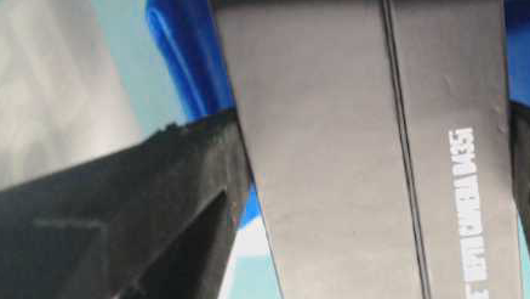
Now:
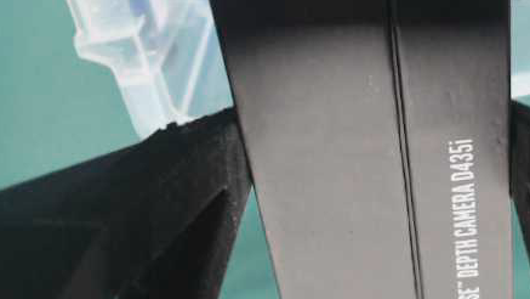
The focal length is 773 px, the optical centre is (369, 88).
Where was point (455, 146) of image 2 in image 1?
moved
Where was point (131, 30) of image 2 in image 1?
out of view
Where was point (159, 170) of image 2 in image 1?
on the gripper
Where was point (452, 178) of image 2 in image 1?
moved
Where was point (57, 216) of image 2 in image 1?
on the gripper
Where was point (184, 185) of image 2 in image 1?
on the gripper
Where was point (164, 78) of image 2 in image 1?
out of view
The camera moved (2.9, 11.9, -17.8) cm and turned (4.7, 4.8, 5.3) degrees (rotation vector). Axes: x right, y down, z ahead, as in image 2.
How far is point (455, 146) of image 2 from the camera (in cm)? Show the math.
Match in image 1: it moved, so can't triangulate
Depth by eye ≈ 15.3 cm
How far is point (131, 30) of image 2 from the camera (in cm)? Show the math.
Match in image 1: out of view, so can't triangulate
Depth by eye ≈ 29.1 cm
